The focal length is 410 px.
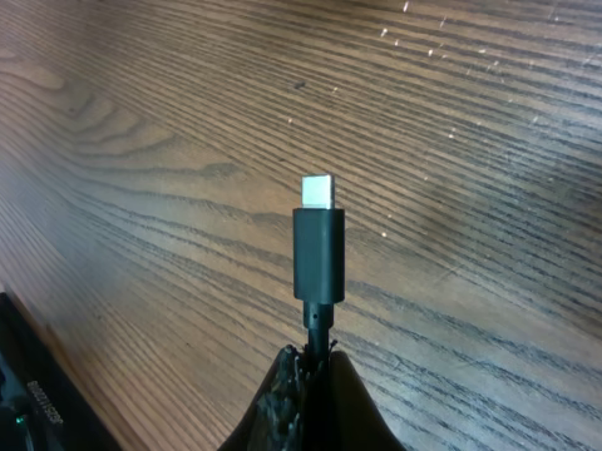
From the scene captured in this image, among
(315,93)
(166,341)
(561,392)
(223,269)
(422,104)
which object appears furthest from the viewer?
(166,341)

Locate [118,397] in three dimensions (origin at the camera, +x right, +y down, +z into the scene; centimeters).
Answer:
(-11.9, 11.3, 27.2)

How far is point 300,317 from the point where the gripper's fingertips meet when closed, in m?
0.080

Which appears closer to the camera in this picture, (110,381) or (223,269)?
(223,269)

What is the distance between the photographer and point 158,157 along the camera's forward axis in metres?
0.233

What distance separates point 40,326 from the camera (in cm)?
34.4

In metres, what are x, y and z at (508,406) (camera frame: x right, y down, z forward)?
(0.066, 0.057, 0.124)

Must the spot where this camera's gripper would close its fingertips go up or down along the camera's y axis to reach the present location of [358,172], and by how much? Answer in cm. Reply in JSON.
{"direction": "up", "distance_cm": 5.5}

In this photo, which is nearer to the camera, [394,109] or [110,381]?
[394,109]

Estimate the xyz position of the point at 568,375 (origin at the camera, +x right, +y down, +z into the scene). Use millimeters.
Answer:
(78, 44, 114)

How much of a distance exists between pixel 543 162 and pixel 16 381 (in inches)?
13.82

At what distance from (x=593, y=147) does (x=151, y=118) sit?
0.214 meters

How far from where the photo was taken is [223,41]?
19.7cm

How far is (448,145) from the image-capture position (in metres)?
0.133

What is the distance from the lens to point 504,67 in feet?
0.397

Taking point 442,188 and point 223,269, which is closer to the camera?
point 442,188

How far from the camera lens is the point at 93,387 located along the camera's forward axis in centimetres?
29.2

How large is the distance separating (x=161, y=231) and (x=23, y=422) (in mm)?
162

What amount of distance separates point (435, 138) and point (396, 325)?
68 millimetres

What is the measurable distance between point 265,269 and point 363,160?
0.068m

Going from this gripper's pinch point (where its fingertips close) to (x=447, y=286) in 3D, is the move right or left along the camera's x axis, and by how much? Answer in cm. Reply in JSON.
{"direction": "right", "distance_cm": 4.4}

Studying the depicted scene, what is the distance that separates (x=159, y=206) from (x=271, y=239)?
86mm

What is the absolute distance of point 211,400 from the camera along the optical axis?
0.700ft

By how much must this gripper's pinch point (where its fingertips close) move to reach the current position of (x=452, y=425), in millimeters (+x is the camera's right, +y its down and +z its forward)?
(46, 34, 41)

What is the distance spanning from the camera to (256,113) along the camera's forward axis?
0.186m

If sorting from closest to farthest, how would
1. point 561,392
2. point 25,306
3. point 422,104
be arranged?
point 561,392
point 422,104
point 25,306

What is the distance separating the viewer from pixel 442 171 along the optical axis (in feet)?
0.442
